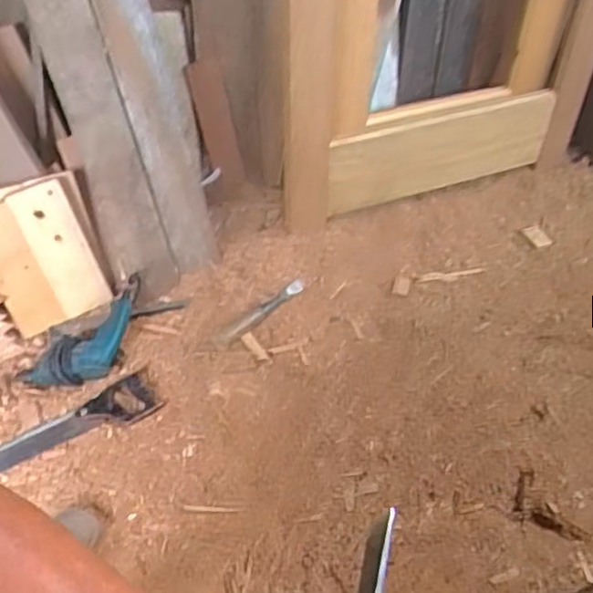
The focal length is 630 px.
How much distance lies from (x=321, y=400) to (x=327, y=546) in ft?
0.893

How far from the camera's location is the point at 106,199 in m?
1.283

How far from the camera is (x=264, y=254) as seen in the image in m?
1.445

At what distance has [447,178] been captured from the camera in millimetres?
1571

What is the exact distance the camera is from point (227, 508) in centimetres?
113.0

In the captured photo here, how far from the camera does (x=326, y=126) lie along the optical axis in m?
1.607

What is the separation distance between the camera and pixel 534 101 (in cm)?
152.5

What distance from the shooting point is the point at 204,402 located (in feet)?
4.035

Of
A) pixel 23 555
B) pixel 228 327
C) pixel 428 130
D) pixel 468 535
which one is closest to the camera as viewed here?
pixel 23 555

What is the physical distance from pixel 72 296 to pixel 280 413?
0.505 meters

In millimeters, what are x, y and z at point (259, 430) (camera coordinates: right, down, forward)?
(-71, 256, 1208)

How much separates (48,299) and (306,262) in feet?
1.830

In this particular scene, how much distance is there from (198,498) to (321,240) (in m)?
0.648

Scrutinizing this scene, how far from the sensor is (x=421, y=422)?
1.235 metres

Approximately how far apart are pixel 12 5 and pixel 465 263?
3.627 ft

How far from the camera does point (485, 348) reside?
4.381ft

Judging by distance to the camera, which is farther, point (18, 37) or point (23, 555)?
point (18, 37)

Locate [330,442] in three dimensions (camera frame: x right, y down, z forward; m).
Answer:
(0.065, 0.278, 1.207)

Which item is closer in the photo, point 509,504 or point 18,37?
point 509,504

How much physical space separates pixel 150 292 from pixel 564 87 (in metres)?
1.109

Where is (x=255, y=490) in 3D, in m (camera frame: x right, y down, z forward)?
(-0.074, 0.354, 1.151)

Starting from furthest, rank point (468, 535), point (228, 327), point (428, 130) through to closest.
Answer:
point (428, 130)
point (228, 327)
point (468, 535)

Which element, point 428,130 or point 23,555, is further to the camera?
point 428,130
